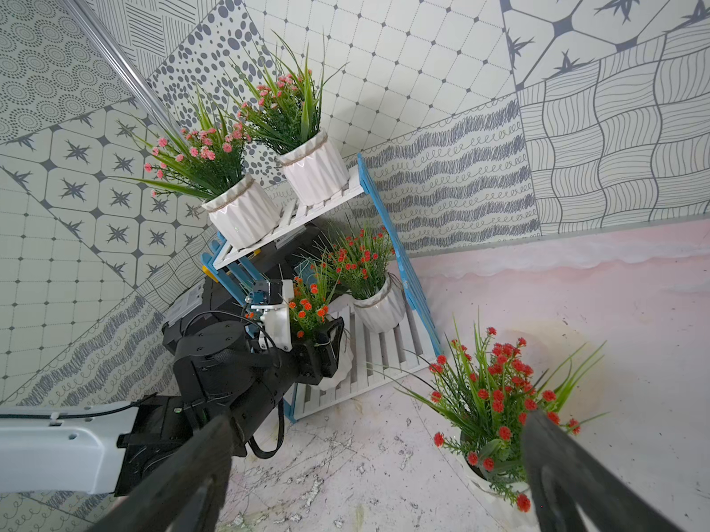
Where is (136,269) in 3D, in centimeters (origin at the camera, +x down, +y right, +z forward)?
(0.7, -51.8, 74.8)

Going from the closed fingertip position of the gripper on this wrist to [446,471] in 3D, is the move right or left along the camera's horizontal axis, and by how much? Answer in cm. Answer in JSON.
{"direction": "right", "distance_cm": 10.8}

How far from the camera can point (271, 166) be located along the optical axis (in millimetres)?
786

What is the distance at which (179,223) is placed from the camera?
834 millimetres

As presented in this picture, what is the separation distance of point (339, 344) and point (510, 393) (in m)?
0.256

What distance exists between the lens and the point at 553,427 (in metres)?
0.082

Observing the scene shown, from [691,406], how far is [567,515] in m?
0.376

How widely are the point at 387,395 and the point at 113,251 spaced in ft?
2.243

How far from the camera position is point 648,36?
0.361 meters

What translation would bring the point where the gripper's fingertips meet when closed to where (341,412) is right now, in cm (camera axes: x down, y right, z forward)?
(18.2, -2.8, 41.5)

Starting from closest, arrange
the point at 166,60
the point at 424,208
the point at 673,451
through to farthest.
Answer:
the point at 673,451 < the point at 424,208 < the point at 166,60

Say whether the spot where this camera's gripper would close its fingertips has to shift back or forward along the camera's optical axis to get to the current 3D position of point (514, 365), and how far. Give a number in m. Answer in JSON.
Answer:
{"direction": "forward", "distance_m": 0.162}

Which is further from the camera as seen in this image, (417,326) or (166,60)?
(166,60)

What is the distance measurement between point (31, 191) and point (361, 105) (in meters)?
0.667

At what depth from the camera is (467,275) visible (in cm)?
59.5

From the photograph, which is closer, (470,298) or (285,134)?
(285,134)

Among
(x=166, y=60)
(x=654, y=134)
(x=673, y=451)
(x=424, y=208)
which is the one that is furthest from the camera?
(x=166, y=60)

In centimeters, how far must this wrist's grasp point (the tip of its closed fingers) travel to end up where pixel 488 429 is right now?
22.2

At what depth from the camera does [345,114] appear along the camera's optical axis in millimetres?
605

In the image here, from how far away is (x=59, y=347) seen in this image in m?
0.634

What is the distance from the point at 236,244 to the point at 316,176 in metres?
0.160

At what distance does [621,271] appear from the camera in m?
0.436

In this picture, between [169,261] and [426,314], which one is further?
[169,261]

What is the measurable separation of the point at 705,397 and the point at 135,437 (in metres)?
0.578

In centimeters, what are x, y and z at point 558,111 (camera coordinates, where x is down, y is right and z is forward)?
(-23.0, 32.4, 45.0)

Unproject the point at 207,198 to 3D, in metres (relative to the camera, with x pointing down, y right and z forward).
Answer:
(-0.091, -0.210, 0.441)

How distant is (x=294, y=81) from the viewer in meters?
0.408
